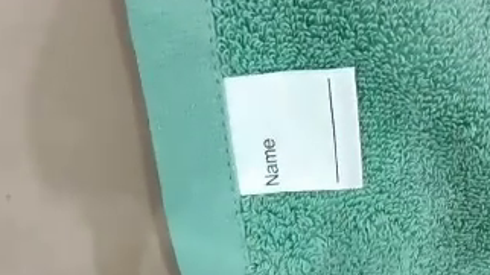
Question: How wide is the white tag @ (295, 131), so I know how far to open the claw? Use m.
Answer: I'd put it at 0.031 meters.

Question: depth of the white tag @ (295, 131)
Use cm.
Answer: About 13.4 centimeters from the camera.

